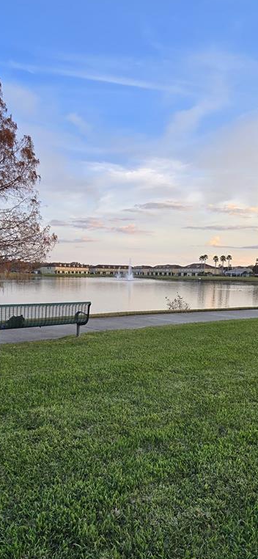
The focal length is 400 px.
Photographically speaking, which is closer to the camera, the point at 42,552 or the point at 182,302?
the point at 42,552

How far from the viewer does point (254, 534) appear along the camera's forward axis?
6.35 ft

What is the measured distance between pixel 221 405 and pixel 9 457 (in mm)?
2172

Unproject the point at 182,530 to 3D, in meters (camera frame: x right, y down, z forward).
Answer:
(0.29, 1.34, 1.97)

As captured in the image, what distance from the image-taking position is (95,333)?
901 centimetres

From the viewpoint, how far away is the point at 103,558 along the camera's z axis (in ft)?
5.79

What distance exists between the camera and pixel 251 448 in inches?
115

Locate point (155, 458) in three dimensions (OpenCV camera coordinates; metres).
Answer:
(0.19, 1.30, 2.75)

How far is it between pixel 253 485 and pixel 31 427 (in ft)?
6.24

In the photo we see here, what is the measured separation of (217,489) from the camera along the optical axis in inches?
92.6

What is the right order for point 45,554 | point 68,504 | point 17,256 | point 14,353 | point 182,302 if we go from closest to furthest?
point 45,554, point 68,504, point 14,353, point 17,256, point 182,302

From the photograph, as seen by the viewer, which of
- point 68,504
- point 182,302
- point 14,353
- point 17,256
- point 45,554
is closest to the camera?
point 45,554

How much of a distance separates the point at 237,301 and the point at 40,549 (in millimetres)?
23614

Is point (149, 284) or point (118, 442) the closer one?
point (118, 442)

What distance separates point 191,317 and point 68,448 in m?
10.5

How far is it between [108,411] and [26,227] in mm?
10879

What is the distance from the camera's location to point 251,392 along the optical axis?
4.37 m

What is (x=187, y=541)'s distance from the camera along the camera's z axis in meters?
1.89

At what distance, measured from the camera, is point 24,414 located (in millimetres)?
3617

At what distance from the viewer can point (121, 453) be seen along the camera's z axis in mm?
2839

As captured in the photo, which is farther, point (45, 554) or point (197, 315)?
point (197, 315)

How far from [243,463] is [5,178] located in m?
12.6

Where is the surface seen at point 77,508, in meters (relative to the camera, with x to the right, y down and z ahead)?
(-0.30, 1.32, 2.14)
